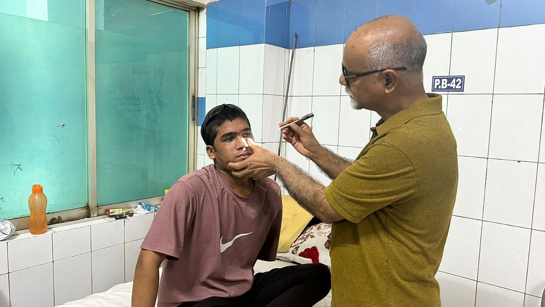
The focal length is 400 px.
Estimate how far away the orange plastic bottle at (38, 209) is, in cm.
211.7
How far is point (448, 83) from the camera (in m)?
2.137
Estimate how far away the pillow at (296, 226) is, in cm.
246.5
